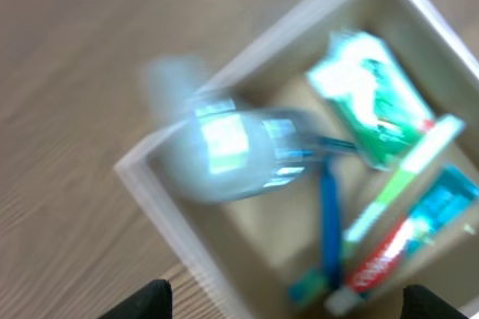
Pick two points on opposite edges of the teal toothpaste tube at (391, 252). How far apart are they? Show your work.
True span ~ 14.8 cm
Edge pixels: (331, 313), (467, 177)
Span in pixels = sqrt((467 - 331)**2 + (313 - 177)**2) = 192 px
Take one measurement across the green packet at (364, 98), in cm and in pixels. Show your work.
True span ~ 5.6 cm
Edge pixels: (340, 116), (403, 71)
Span in pixels = sqrt((403 - 340)**2 + (116 - 71)**2) = 77 px
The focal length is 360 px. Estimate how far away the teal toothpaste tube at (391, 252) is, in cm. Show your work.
Distance = focal length * true span / span in pixels = 360 * 14.8 / 192 = 27.8 cm
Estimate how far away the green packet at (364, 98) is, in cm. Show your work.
Distance = focal length * true span / span in pixels = 360 * 5.6 / 77 = 26.2 cm
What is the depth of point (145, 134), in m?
0.312
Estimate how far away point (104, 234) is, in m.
0.319
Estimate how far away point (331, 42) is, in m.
0.246
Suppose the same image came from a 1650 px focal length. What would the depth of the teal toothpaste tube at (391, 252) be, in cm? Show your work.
Distance = focal length * true span / span in pixels = 1650 * 14.8 / 192 = 127.2 cm
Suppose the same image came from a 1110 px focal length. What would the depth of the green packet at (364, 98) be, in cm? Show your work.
Distance = focal length * true span / span in pixels = 1110 * 5.6 / 77 = 80.7 cm
